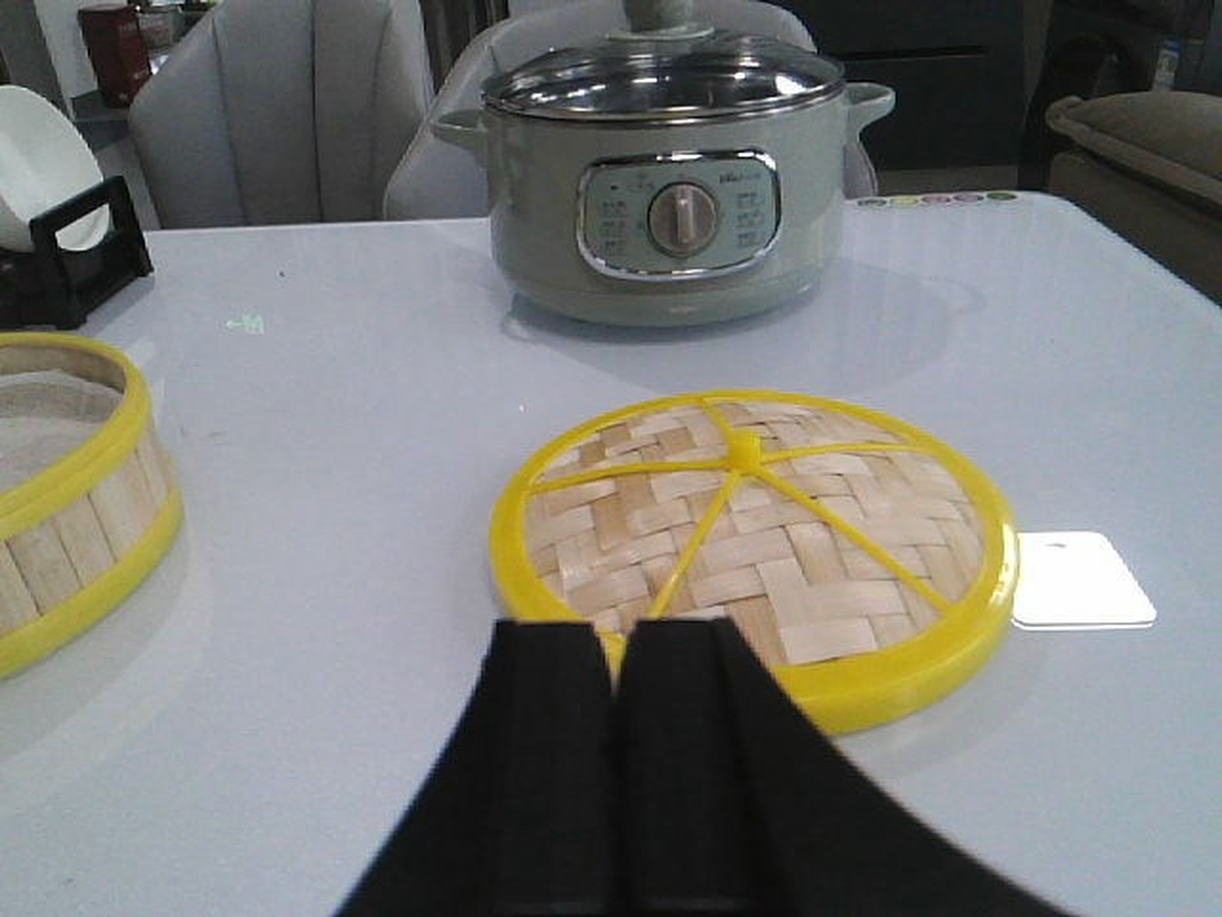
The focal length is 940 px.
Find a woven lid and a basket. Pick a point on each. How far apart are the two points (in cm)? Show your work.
Woven lid: pixel (755, 543), depth ≈ 35.7 cm
Basket: pixel (67, 497), depth ≈ 37.1 cm
Difference across the image ≈ 26.7 cm
Depth difference = 37.1 - 35.7 = 1.4 cm
Distance = √(difference across the image² + depth difference²) = √(26.7² + 1.4²) = 26.7 cm
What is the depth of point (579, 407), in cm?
53.4
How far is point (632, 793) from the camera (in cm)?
8.6
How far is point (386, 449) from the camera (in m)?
0.502
